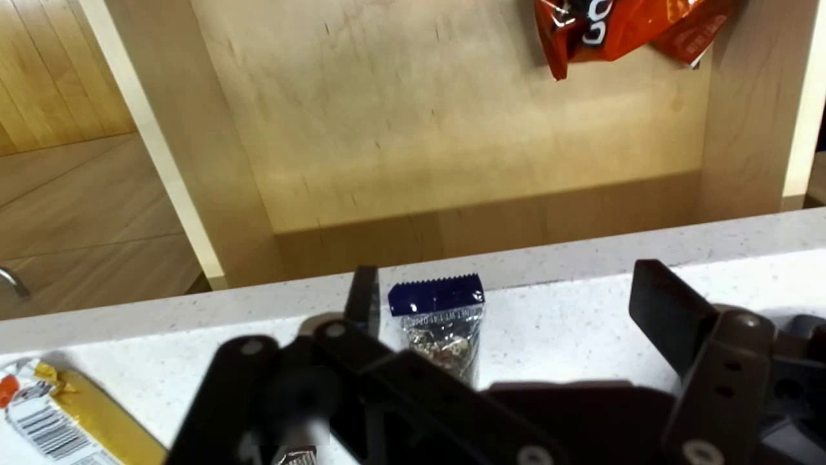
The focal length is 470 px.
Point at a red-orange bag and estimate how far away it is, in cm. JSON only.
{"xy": [592, 30], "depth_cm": 26.8}
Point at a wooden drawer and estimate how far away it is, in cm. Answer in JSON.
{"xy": [368, 134], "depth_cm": 35.3}
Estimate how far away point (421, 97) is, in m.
0.339
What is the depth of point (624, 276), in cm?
22.4
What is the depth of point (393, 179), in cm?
37.0
